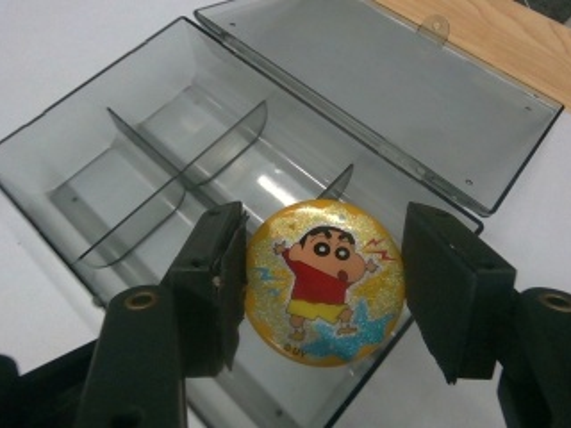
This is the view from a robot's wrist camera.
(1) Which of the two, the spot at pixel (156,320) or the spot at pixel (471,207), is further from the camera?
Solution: The spot at pixel (471,207).
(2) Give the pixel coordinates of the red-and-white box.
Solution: Red-and-white box not visible.
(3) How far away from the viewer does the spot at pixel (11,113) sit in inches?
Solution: Roughly 9.3 in.
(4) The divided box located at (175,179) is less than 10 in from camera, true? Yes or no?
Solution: Yes.
